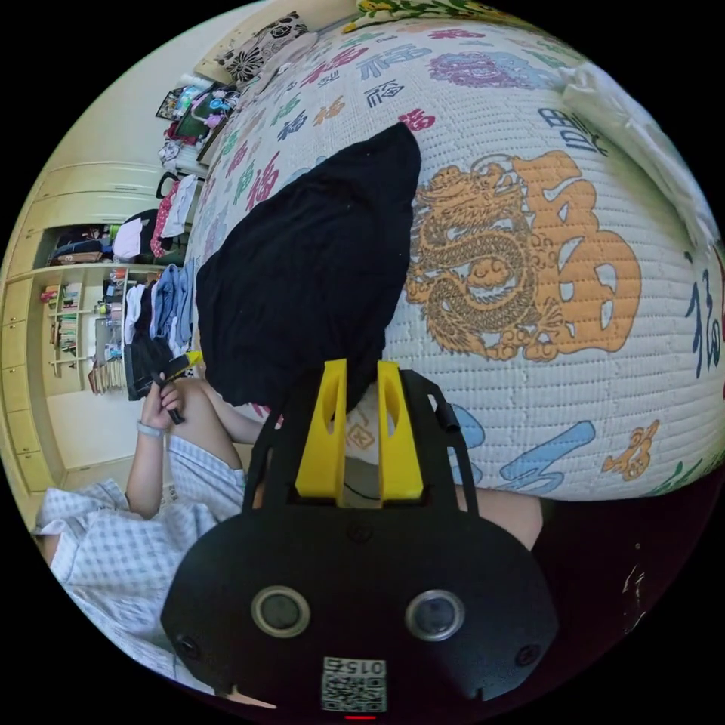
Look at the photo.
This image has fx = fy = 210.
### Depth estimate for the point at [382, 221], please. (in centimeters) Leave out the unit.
14.5

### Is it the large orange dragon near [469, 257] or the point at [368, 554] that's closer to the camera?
point at [368, 554]

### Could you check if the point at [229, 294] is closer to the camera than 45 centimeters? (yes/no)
Yes.

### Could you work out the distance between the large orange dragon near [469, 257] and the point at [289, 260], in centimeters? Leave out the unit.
17.1

